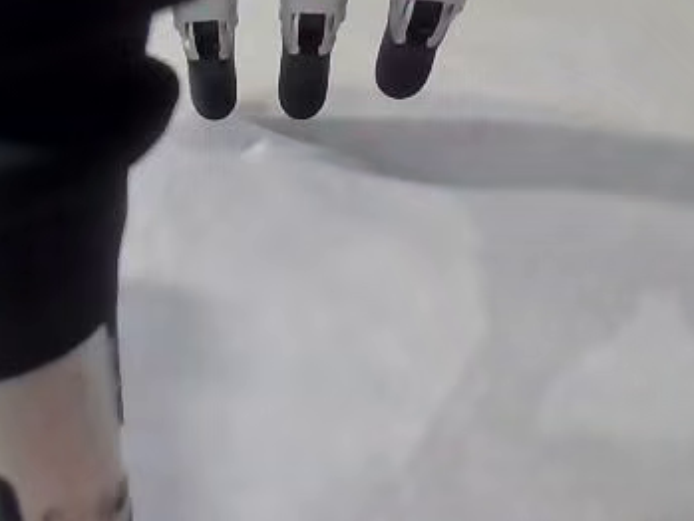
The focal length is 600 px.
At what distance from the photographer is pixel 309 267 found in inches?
7.49

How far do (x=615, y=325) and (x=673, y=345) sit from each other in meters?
0.023

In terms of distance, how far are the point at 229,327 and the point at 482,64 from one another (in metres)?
0.131

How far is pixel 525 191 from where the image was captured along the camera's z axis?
0.224 metres

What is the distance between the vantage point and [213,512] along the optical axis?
16.7 cm

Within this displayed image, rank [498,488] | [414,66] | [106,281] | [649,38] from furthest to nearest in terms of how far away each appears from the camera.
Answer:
[649,38] → [498,488] → [414,66] → [106,281]

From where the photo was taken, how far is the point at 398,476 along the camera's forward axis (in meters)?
0.190

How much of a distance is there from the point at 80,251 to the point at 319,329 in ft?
0.441

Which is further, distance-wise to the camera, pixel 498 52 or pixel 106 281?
pixel 498 52

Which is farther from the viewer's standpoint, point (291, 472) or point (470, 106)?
point (470, 106)

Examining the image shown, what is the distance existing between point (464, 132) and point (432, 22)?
0.080 meters

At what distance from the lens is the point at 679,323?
237 millimetres

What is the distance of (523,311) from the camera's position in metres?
0.216

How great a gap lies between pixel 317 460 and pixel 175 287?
6.7cm

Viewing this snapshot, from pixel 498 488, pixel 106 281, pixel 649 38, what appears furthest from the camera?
pixel 649 38

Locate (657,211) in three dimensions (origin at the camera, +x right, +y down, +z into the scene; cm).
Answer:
(10.9, -1.8, 24.2)

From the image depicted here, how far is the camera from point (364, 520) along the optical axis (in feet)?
0.602

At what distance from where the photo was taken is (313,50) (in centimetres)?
15.3

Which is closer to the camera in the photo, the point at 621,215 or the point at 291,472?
the point at 291,472

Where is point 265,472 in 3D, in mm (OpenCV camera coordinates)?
(-24, 62, 175)

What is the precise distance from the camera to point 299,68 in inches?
6.16

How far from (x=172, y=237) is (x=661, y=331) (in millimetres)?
172

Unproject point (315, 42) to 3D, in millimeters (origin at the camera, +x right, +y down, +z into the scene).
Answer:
(-8, -55, 152)
